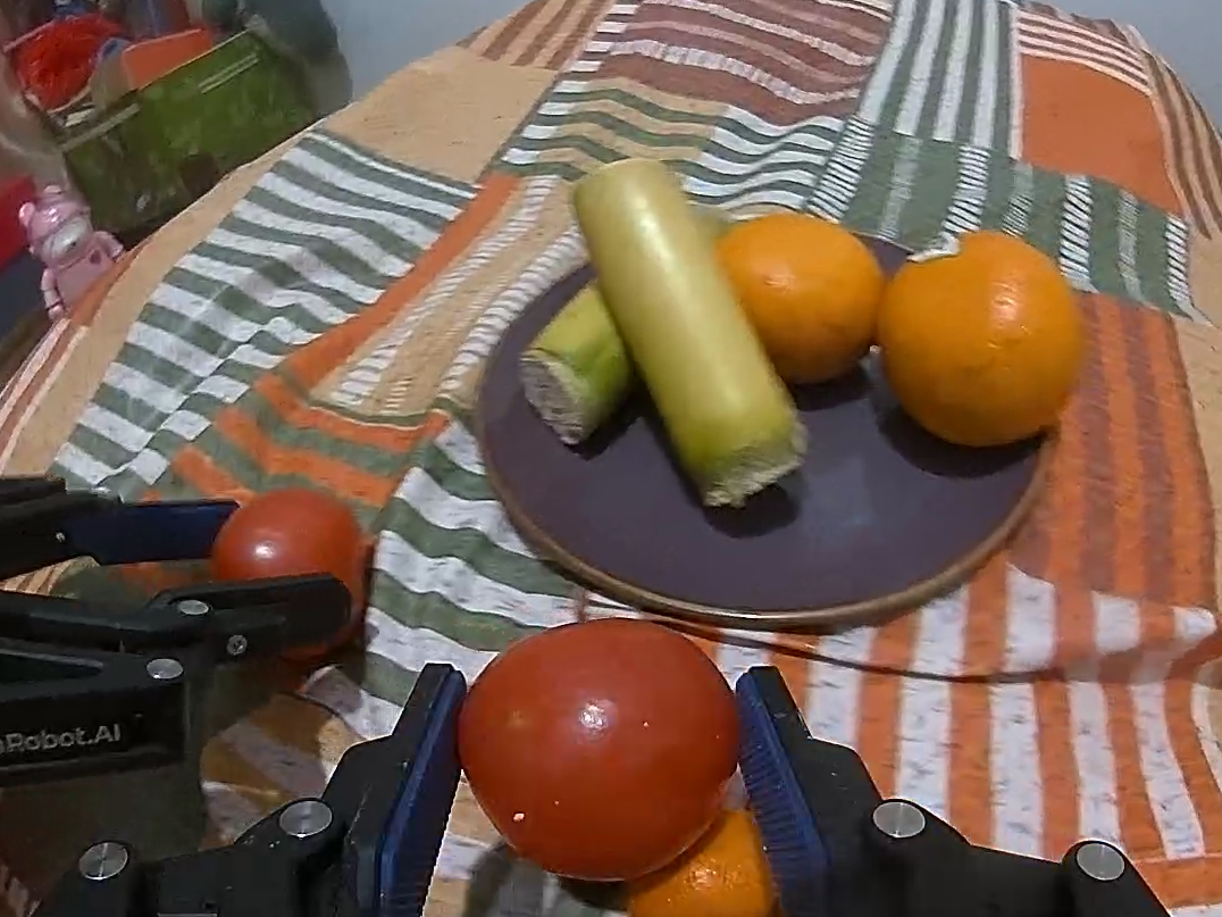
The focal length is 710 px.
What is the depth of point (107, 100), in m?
0.971
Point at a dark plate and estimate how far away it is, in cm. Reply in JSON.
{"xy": [889, 514], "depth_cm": 19.1}
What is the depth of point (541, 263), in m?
0.289
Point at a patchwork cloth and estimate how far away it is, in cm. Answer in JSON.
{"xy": [1116, 703], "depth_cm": 14.4}
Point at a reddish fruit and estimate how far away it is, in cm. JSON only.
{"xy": [600, 739], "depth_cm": 10.0}
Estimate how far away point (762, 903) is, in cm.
11.5
